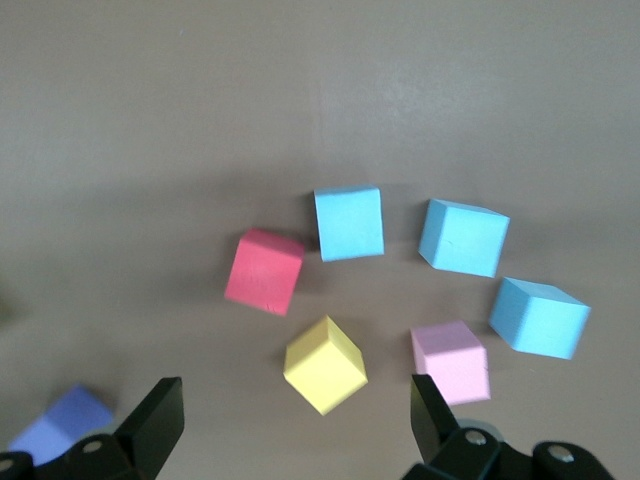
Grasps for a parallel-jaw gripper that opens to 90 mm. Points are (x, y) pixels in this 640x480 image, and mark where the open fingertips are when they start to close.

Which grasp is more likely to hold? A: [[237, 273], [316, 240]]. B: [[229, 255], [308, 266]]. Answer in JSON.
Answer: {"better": "B", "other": "finger_hits_object"}

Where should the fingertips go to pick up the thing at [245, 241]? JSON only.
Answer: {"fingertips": [[227, 256], [305, 280]]}

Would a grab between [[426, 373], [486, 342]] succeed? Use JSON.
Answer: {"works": true}

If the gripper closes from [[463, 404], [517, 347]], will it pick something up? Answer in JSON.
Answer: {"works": false, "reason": "slips"}

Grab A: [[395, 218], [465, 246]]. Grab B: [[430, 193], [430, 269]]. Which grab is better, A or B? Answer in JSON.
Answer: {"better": "B", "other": "finger_hits_object"}

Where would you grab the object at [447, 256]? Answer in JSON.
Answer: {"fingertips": [[454, 278], [467, 191]]}

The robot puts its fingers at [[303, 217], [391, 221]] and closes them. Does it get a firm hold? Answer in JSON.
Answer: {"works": true}

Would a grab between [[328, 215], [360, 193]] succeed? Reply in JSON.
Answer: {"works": false, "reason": "too_narrow"}

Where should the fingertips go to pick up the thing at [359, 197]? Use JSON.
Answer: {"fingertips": [[308, 223], [387, 214]]}

